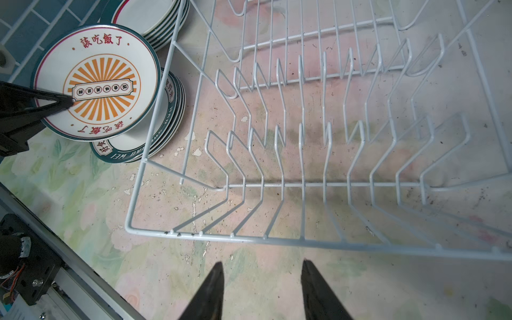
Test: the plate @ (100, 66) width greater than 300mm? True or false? False
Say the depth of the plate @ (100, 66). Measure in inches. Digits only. 10.9
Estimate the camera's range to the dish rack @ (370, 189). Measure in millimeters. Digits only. 224
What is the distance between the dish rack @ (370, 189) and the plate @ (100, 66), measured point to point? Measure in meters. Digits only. 0.422
